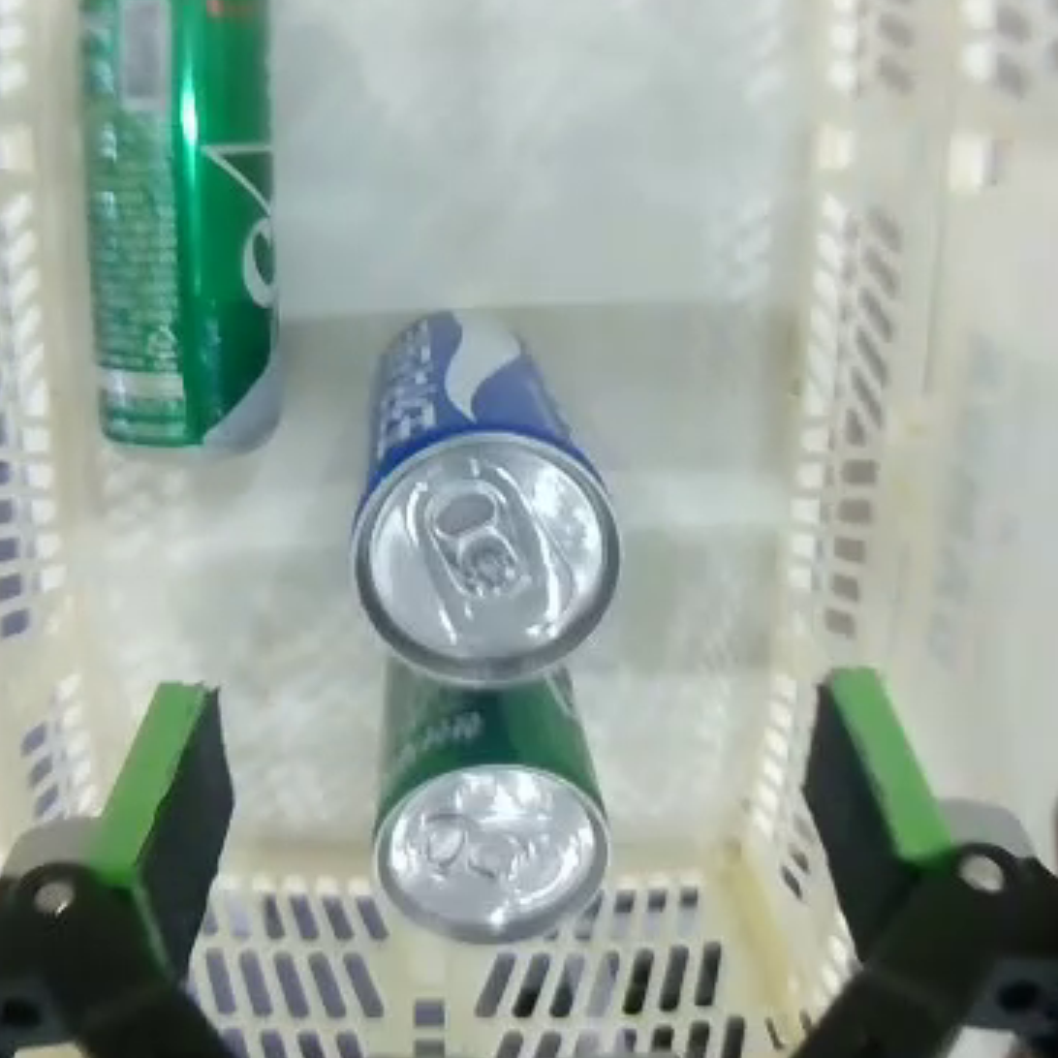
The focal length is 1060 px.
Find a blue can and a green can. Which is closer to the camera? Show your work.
Blue can: pixel (483, 498), depth ≈ 19.1 cm
Green can: pixel (178, 207), depth ≈ 25.3 cm
Comparison: 19.1 < 25.3
Answer: blue can
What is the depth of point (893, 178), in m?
0.24
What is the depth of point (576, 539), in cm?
19.3
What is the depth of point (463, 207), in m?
0.30
